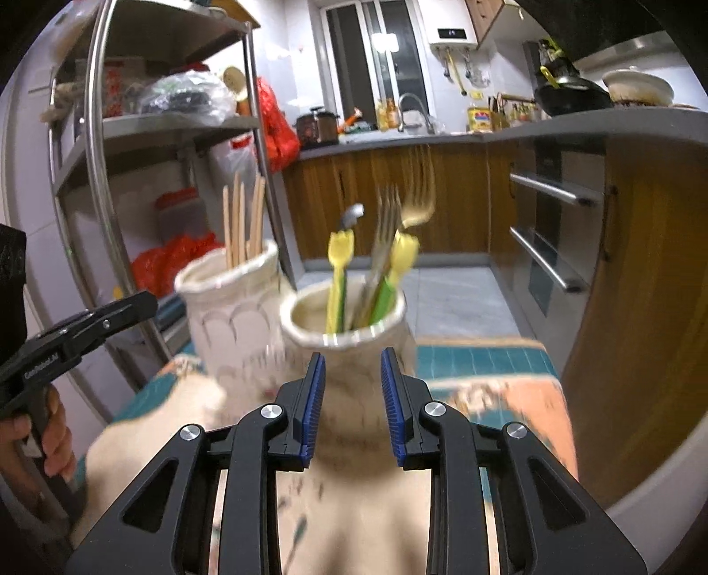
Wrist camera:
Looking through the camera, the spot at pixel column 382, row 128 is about 5.7ft away.
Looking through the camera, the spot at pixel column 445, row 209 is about 4.6ft away.
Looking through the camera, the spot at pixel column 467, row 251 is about 4.9ft away.
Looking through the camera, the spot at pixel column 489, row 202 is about 4.4ft away.
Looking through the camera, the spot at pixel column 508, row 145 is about 2.8ft away.
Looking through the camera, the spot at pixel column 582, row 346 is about 1.5ft away.
